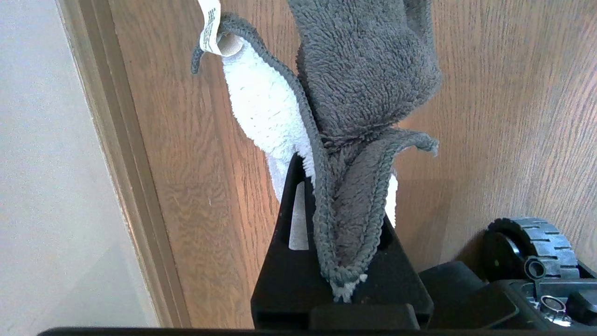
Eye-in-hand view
depth of the surface at (117, 163) (cm) ... 42.3
distance camera to the surface at (31, 302) (cm) ... 30.5
the surface at (226, 195) distance to camera (cm) ... 51.9
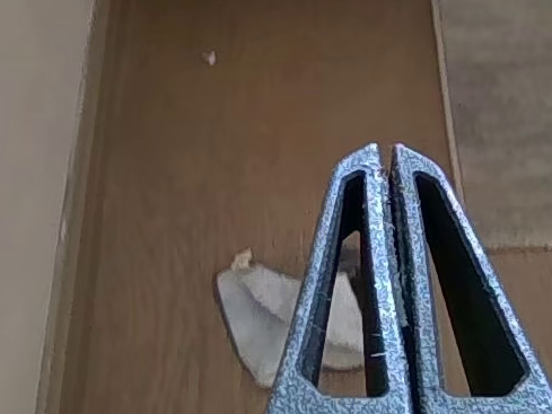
depth of the surface at (126, 271) (cm) ... 81.2
distance camera to the surface at (535, 108) (cm) ... 84.7
the surface at (133, 364) distance to camera (cm) ... 76.6
